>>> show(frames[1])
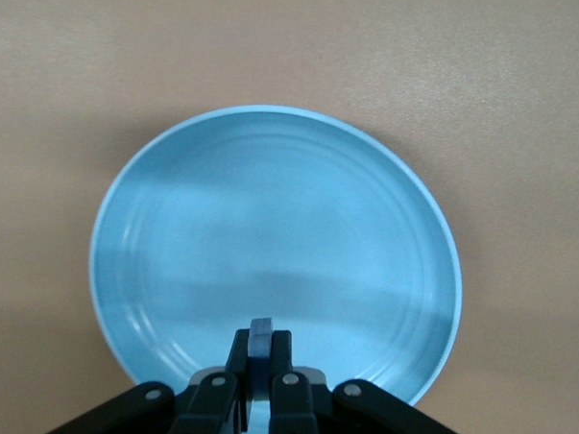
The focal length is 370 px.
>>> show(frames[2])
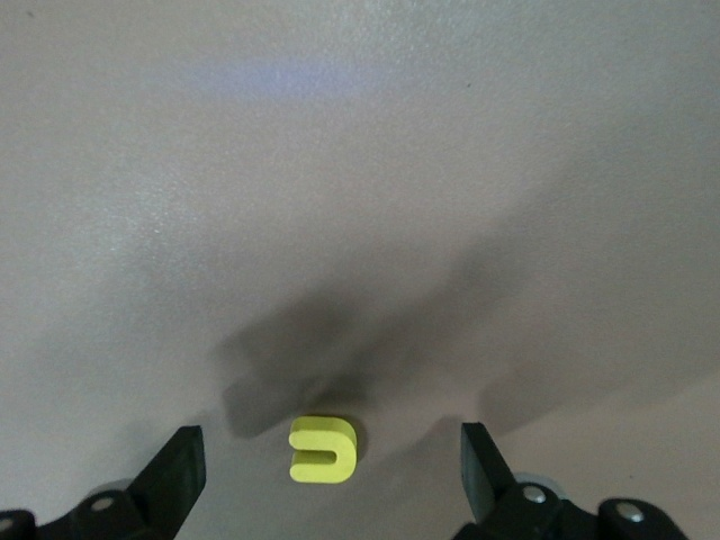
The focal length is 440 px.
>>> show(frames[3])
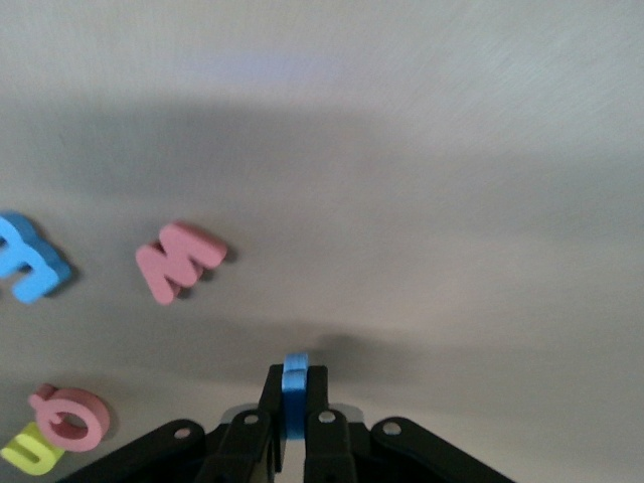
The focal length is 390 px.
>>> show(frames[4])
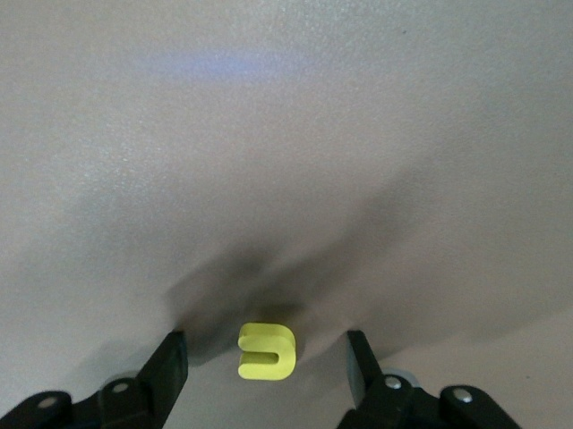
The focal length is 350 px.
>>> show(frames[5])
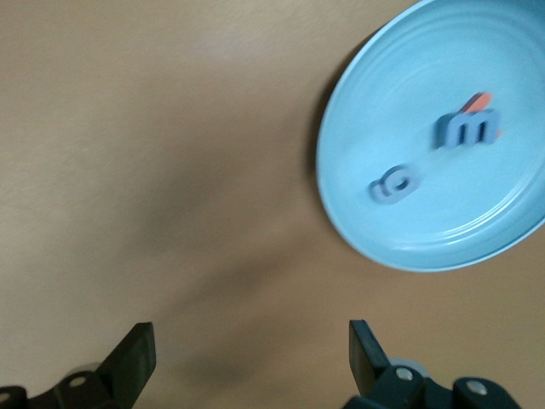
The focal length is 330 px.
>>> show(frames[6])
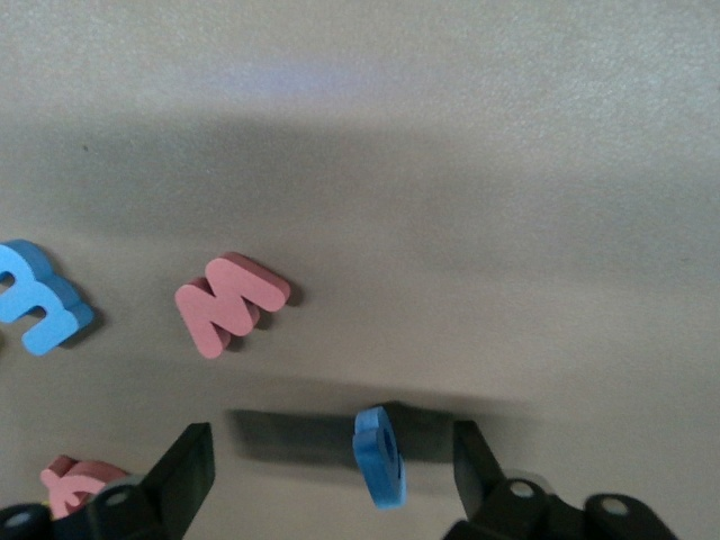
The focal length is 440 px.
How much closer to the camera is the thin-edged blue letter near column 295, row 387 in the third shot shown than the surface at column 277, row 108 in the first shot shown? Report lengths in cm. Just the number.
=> 3.2
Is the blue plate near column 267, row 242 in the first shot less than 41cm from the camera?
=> Yes.
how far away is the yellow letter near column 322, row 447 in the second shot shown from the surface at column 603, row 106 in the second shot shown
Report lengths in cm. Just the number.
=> 14.1
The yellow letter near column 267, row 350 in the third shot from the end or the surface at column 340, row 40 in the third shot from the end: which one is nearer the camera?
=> surface at column 340, row 40 in the third shot from the end
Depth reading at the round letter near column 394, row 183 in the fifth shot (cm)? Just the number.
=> 24.8
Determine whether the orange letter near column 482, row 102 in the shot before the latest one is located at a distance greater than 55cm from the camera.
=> No.
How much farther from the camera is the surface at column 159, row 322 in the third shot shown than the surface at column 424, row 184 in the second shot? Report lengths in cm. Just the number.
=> 3.9
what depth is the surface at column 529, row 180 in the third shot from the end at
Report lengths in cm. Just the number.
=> 12.6
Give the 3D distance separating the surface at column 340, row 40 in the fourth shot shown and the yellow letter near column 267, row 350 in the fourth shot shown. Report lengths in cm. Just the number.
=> 11.9
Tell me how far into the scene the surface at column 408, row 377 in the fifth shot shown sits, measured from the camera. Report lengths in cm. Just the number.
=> 10.1
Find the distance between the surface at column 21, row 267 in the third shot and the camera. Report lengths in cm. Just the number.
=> 16.3
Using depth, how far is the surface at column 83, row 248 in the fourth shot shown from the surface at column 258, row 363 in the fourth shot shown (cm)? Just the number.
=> 8.5
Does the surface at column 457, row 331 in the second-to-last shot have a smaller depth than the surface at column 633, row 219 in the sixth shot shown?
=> No.
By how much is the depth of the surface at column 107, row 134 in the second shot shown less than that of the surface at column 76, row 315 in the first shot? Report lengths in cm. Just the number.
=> 11.0
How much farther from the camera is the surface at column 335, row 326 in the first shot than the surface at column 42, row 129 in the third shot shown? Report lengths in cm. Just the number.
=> 6.8
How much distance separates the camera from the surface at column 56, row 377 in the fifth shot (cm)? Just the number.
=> 31.7
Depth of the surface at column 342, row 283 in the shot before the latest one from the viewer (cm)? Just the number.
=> 29.3
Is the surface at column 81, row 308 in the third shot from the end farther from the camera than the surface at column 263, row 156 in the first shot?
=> No.
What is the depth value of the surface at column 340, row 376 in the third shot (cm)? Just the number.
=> 17.7
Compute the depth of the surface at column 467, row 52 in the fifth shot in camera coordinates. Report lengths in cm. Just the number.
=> 21.8
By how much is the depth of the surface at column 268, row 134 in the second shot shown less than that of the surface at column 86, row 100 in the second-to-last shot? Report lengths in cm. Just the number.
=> 8.9
